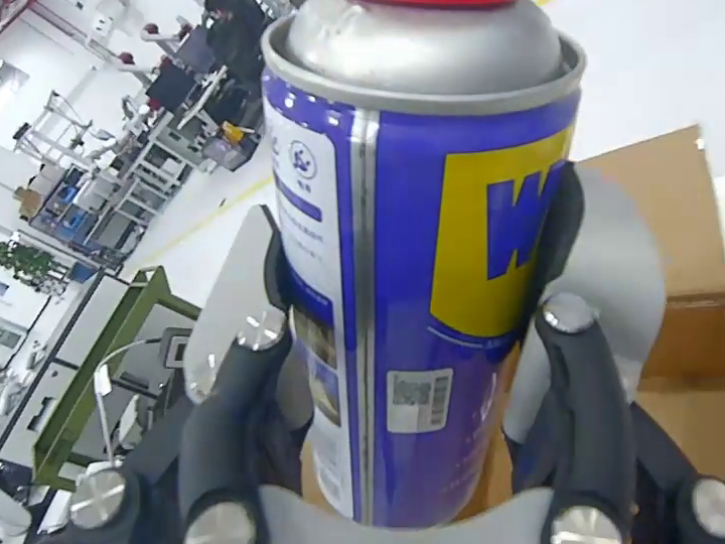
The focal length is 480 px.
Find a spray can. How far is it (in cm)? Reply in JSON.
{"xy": [420, 93], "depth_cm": 7.3}
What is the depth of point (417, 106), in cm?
7.2
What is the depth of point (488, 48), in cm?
7.5
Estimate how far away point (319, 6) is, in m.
0.08
